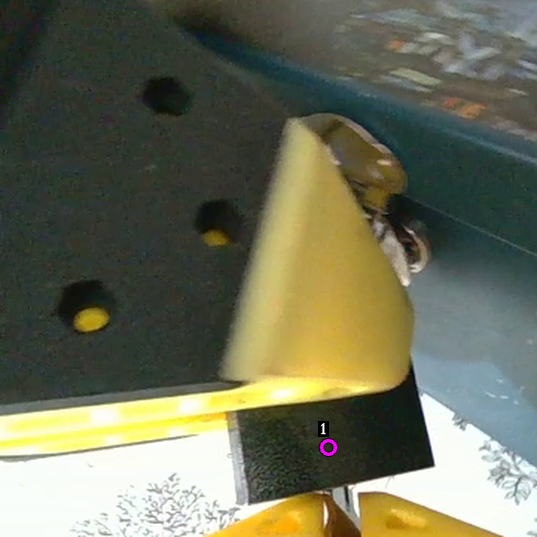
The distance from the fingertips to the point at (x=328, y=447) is 0.6 in.
